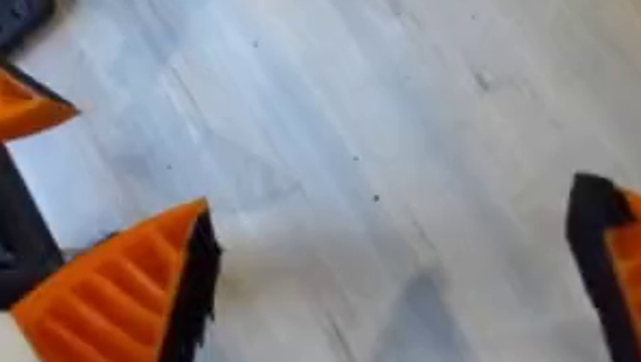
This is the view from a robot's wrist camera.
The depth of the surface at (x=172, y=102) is 44 centimeters.
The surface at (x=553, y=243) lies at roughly 35 centimeters from the camera.
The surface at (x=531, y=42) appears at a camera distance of 37 centimeters.
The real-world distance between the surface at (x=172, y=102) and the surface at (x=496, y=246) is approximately 19 centimeters.
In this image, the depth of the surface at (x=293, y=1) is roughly 42 centimeters.
